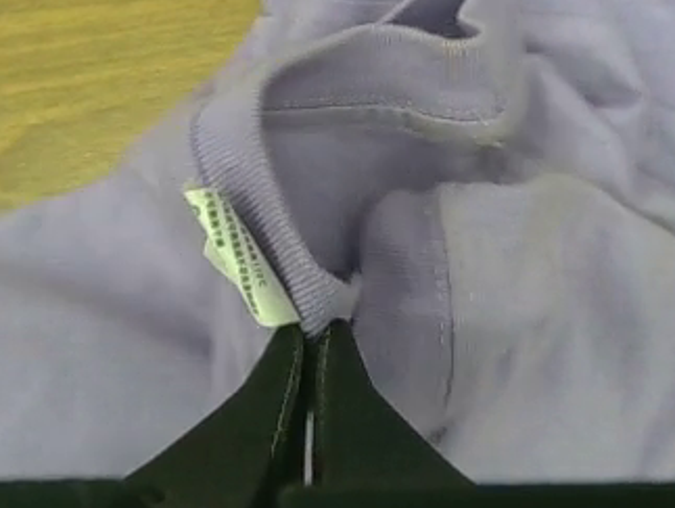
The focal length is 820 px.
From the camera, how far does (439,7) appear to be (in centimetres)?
21.9

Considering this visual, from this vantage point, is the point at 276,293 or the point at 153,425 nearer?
the point at 276,293

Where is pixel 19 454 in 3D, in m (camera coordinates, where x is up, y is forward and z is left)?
(-0.061, 0.253, 0.097)

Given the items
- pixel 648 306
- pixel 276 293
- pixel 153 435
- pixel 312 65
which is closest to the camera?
pixel 276 293

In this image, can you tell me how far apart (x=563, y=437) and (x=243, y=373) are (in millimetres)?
89

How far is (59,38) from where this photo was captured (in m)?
0.259

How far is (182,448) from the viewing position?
0.299 feet

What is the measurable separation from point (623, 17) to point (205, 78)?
12.2 cm

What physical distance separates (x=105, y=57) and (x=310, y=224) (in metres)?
0.099

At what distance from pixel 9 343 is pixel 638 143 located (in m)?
0.196

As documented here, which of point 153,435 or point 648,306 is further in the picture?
point 153,435

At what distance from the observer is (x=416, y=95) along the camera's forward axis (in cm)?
21.1

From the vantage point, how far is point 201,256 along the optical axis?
0.237 meters

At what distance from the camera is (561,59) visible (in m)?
0.222

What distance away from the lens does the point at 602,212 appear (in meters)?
0.219

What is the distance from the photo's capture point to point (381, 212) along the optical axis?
21.8cm

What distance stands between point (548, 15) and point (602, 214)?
2.22 inches

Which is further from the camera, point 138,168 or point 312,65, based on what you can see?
point 138,168

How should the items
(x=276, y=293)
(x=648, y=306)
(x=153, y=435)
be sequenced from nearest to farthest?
1. (x=276, y=293)
2. (x=648, y=306)
3. (x=153, y=435)

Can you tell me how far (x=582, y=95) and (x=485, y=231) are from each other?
0.046 meters

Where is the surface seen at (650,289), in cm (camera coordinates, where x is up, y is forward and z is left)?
(-0.9, 21.5, -8.3)

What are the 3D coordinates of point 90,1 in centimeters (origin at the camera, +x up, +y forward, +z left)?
(8.0, 25.7, 7.8)

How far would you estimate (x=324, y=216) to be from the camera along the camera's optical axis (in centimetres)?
20.9
